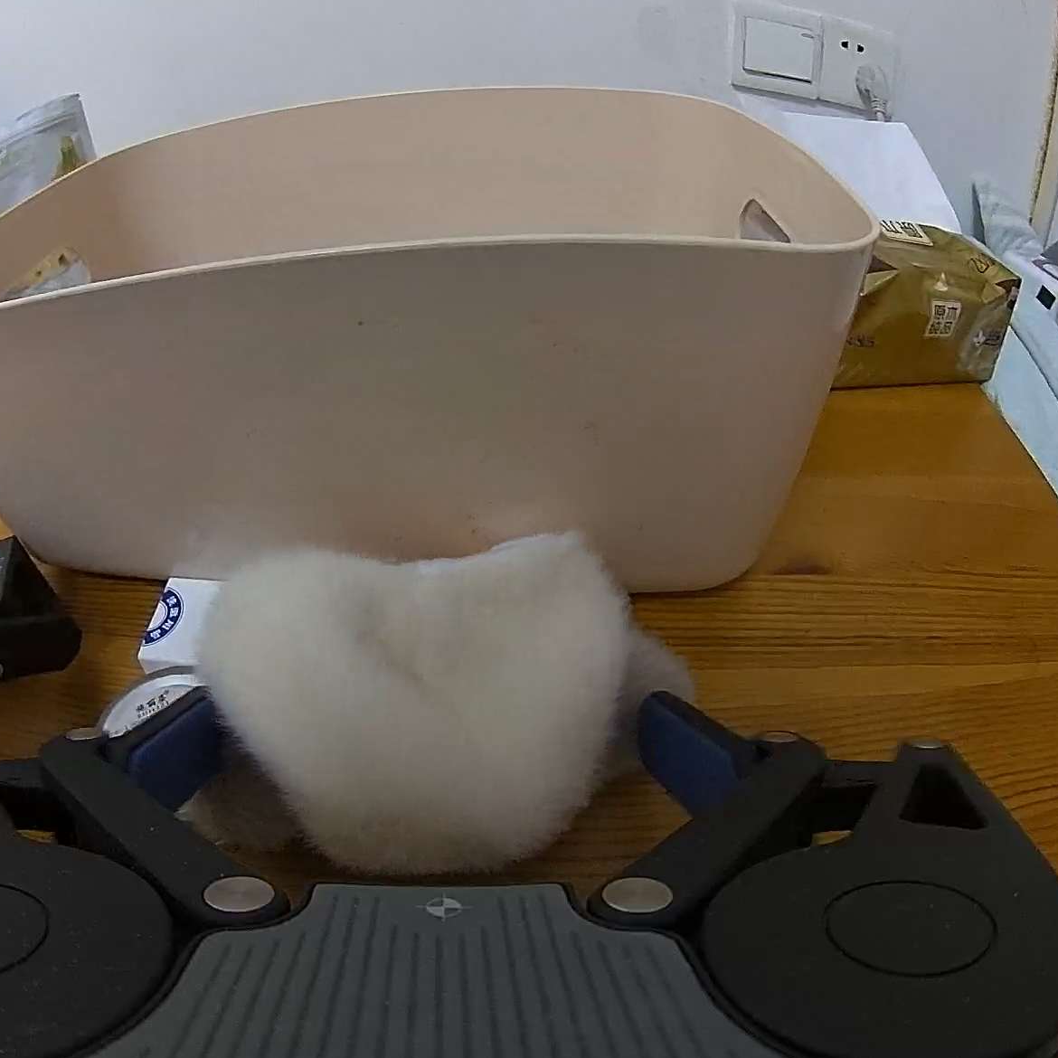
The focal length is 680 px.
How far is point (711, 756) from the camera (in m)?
0.100
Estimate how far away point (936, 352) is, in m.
0.250
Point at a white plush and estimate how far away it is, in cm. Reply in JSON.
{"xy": [430, 716], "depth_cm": 11.8}
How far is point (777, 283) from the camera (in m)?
0.110
